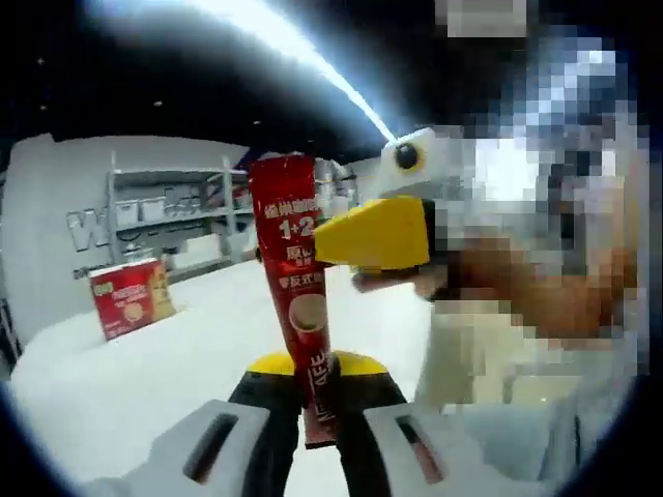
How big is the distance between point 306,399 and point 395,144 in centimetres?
19.1

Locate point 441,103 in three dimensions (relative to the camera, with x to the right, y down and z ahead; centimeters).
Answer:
(202.1, -254.2, 268.4)

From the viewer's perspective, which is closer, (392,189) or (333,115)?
(392,189)

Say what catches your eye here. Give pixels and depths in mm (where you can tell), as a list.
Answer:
- white table (156, 384)
- red coffee stick pouch (295, 269): 76 mm

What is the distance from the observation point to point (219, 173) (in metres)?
2.486

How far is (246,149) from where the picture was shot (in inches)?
142.22

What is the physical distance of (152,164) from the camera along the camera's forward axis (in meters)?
2.051

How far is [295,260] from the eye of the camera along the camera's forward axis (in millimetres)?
75

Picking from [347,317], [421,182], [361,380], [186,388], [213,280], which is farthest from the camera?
[213,280]

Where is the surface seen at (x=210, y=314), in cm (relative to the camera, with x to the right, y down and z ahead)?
(-30.5, 16.9, 51.9)

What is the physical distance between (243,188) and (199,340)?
3.561 m

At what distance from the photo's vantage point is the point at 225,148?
316.9 centimetres

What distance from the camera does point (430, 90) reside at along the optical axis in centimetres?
236.8

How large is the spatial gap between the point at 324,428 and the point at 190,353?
13.79 inches

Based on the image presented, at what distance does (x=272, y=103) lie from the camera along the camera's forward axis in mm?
2455

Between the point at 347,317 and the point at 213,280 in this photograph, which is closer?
the point at 347,317

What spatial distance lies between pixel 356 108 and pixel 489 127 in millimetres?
2778

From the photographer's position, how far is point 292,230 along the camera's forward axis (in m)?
0.073
